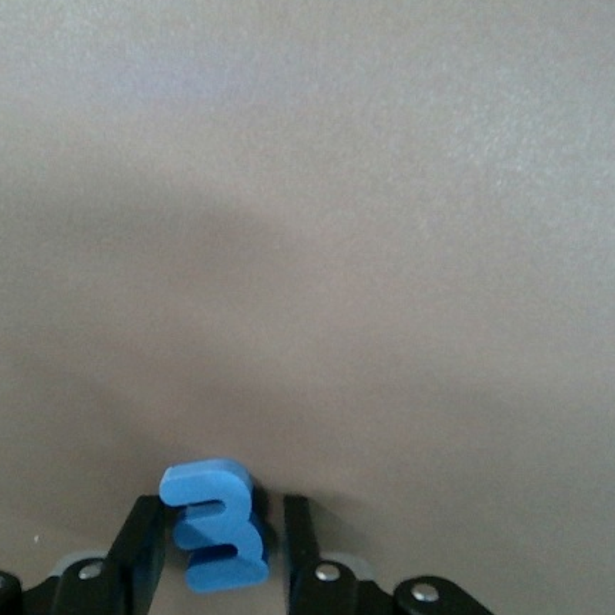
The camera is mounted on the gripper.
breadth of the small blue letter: 0.9 inches
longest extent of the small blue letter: 1.5 inches
